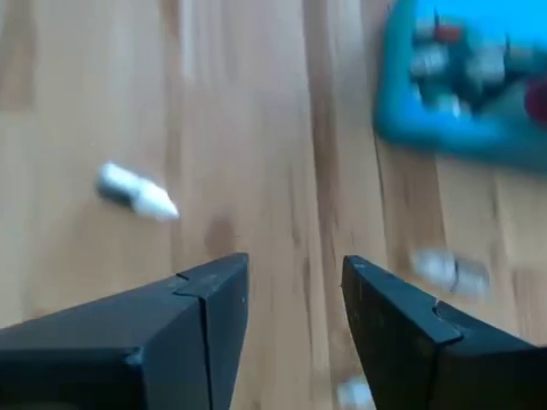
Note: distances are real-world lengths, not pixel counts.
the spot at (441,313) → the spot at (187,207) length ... 18.9 cm
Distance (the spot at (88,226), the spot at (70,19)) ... 14.4 cm
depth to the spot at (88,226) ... 22.7 cm
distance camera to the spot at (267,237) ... 24.0 cm
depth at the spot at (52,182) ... 22.9 cm
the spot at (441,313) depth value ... 6.9 cm
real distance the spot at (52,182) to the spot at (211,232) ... 10.4 cm
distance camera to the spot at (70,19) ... 25.0 cm
